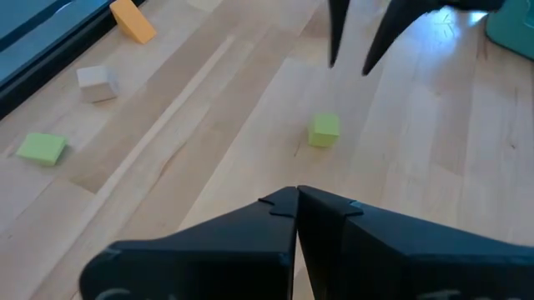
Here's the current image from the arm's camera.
The green block at x=324, y=130 is approximately 4 cm in width.
